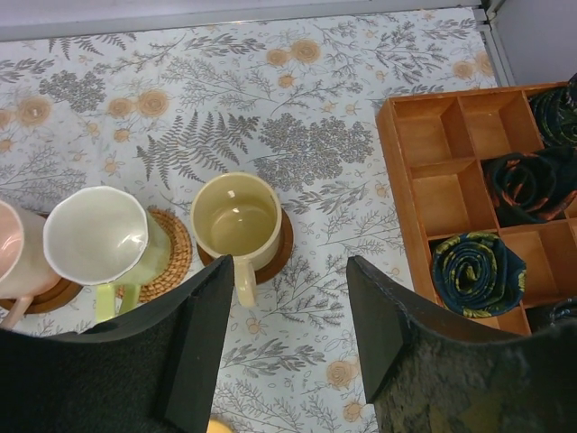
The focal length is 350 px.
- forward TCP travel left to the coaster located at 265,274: 0.125 m.
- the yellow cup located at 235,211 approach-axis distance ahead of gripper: 0.185 m.
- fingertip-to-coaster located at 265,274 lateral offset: 0.029 m to the left.
